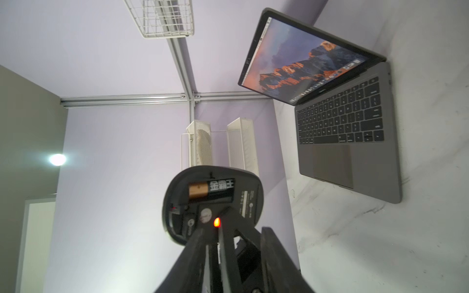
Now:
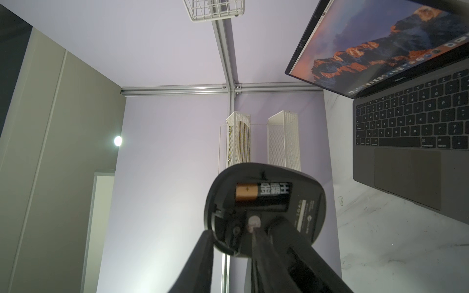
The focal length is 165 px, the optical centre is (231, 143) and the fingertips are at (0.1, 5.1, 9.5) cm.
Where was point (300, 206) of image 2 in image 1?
[243, 196]
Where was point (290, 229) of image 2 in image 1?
[235, 215]
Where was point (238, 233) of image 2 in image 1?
[192, 224]
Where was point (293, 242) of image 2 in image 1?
[238, 225]
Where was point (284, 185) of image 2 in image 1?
[230, 181]
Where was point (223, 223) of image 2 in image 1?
[179, 219]
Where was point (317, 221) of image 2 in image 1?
[257, 207]
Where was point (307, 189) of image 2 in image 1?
[248, 182]
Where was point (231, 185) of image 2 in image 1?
[184, 186]
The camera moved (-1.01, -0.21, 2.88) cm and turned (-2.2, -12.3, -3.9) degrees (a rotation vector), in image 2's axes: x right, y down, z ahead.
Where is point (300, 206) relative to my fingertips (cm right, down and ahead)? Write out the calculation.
Same point in image 1: (243, 196)
Lens distortion: small
With the camera's turn undone = (243, 196) rotated by (2.2, 12.3, 3.9) degrees = (276, 193)
Disparity in x = 276 - 300 = -24 px
Pixels from centre = 276 - 231 = 45 px
Depth = (focal length · move right - pixels from centre · move ahead) / disparity = (165 · (-1.01) - 45 · 2.88) / (-24) = (-166.65 - 129.6) / (-24) = -296.25 / (-24) = 12.3 cm
Right of the camera ≈ 5.2 cm
Down from the camera ≈ 4.5 cm
Offset = (right, down, depth) - fingertips = (5.2, 4.5, 12.3) - (0.1, 5.1, 9.5) = (5.1, -0.6, 2.8) cm
Would the fingertips close on that exact spot? no
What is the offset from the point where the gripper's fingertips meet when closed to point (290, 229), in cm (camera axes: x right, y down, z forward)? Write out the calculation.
Same point in image 1: (235, 215)
Lens distortion: small
With the camera's turn undone = (235, 215) rotated by (2.2, 12.3, 3.9) degrees = (266, 211)
Disparity in x = 266 - 290 = -24 px
Pixels from centre = 266 - 231 = 35 px
Depth = (focal length · move right - pixels from centre · move ahead) / disparity = (165 · (-1.01) - 35 · 2.88) / (-24) = (-166.65 - 100.8) / (-24) = -267.45 / (-24) = 11.1 cm
Right of the camera ≈ 4.0 cm
Down from the camera ≈ 5.5 cm
Offset = (right, down, depth) - fingertips = (4.0, 5.5, 11.1) - (0.1, 5.1, 9.5) = (3.9, 0.4, 1.6) cm
Would the fingertips close on that exact spot? maybe
